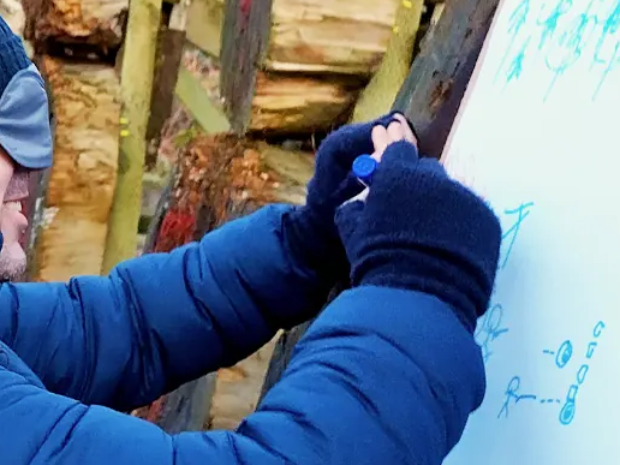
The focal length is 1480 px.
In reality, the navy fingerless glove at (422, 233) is 0.09 m wide.
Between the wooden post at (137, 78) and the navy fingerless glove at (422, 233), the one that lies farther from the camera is the wooden post.
